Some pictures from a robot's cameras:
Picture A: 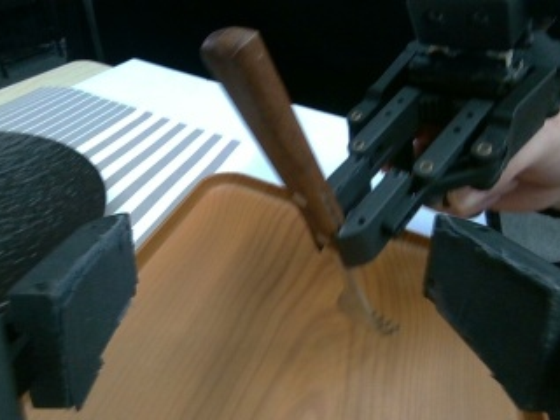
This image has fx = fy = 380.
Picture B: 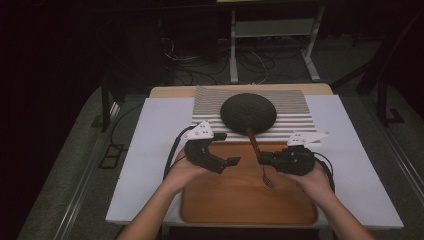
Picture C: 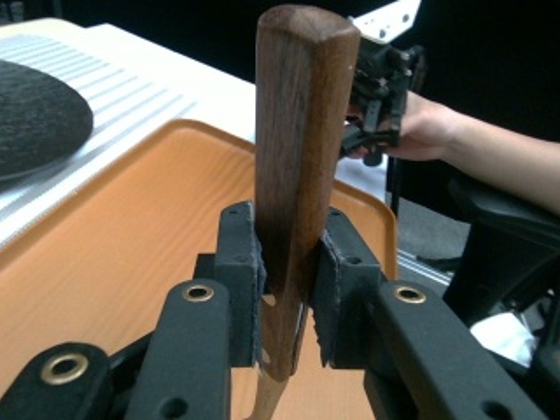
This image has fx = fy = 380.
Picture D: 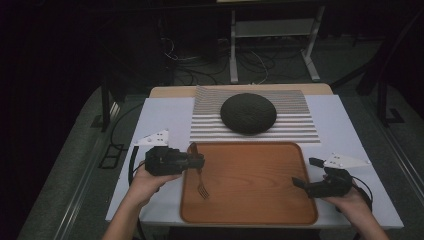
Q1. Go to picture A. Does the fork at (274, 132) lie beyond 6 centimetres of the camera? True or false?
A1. True.

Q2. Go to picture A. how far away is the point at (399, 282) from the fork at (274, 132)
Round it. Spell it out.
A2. Twenty-one centimetres.

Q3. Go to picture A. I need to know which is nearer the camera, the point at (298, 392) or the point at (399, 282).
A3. The point at (298, 392).

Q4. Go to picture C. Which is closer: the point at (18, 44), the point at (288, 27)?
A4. The point at (288, 27).

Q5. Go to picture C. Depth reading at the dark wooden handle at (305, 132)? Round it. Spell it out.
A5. Seven centimetres.

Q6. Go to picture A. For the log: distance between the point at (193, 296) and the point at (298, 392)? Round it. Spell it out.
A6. Nine centimetres.

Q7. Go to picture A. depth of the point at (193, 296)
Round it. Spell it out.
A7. Twenty-five centimetres.

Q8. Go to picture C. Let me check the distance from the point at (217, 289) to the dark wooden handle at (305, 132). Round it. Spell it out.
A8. Three centimetres.

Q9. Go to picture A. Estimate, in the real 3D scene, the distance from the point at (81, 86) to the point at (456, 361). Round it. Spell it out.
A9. Forty-nine centimetres.

